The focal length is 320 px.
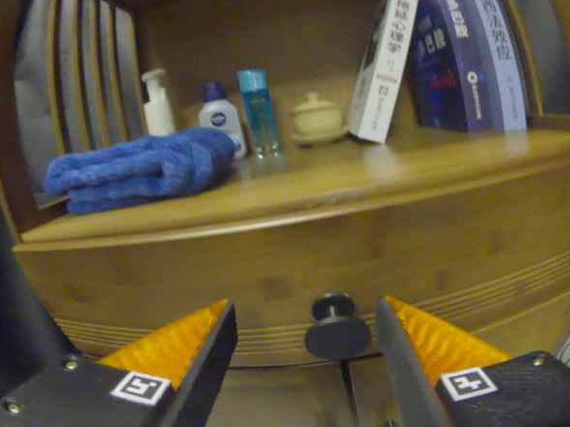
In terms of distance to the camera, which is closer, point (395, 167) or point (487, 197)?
point (487, 197)

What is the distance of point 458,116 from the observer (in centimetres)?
32.0

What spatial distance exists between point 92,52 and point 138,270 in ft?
1.22

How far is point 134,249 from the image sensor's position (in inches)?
8.06

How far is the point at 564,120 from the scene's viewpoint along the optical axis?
0.21 meters

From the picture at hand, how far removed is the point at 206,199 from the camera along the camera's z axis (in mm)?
246

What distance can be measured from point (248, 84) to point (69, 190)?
0.933 ft

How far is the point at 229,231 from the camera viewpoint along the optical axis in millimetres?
193

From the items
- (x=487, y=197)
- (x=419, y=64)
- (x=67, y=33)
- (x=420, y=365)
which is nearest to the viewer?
(x=420, y=365)

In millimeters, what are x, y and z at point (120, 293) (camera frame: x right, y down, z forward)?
(-133, 76, 223)

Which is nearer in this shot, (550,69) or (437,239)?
(437,239)

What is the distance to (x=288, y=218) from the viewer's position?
0.19 meters

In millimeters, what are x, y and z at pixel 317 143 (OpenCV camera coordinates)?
(45, -111, 425)

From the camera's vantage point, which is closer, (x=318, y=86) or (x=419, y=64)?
(x=419, y=64)

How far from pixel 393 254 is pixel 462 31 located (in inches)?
11.88

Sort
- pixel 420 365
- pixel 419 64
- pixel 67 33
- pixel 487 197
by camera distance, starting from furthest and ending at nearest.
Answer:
1. pixel 419 64
2. pixel 67 33
3. pixel 487 197
4. pixel 420 365

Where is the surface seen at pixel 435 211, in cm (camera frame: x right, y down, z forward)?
(9.4, 0.0, 18.2)

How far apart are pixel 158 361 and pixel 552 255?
283mm

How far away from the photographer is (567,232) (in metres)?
0.18

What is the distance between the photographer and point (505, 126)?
0.899ft

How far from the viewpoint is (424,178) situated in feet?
0.60

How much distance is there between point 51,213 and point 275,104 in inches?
15.42

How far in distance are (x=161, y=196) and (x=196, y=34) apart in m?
0.40
